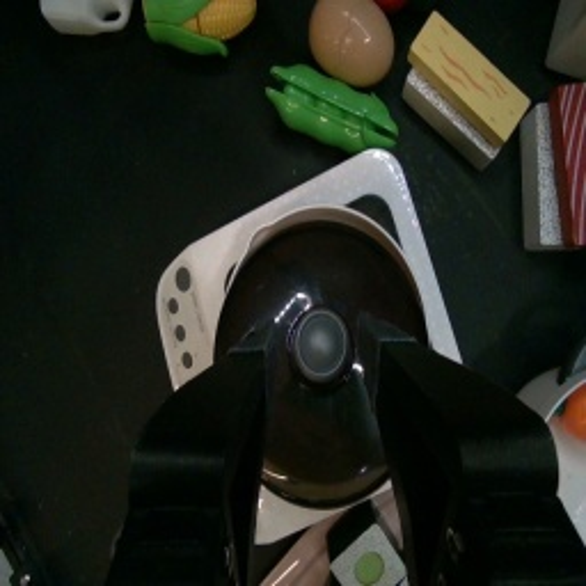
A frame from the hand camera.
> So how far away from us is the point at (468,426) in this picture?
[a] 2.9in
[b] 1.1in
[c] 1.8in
[a]
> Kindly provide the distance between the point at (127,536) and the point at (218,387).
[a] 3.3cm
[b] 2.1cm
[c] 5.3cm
[a]
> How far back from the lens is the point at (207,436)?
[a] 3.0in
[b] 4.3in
[a]
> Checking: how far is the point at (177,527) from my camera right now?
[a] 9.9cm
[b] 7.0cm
[b]
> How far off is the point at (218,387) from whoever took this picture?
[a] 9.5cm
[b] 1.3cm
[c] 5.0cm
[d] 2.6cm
[a]
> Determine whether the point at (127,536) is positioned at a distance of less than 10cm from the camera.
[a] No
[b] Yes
[b]
